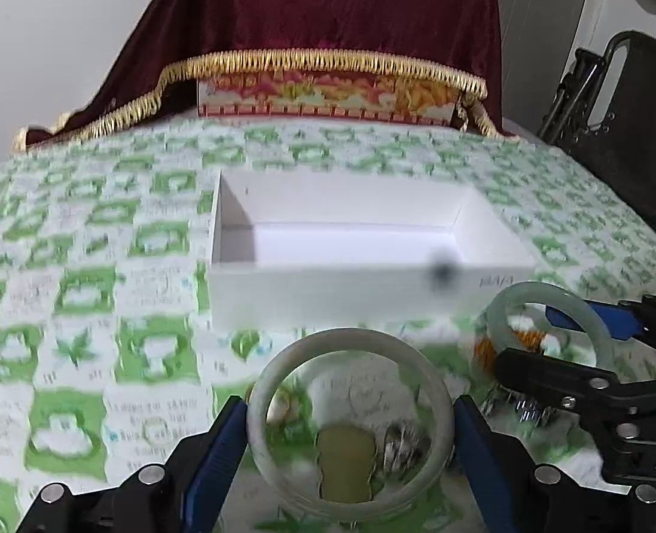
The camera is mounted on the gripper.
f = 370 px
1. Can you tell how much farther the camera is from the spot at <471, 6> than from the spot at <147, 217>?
The gap is 0.162 m.
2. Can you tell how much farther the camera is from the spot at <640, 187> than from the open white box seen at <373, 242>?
The gap is 0.283 m.
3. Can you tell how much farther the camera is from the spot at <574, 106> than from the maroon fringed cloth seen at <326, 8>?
The gap is 0.268 m.
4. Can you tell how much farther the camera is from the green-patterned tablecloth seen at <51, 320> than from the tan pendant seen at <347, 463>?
The gap is 0.031 m.
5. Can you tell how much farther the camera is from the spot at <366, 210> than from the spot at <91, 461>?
The gap is 0.149 m.
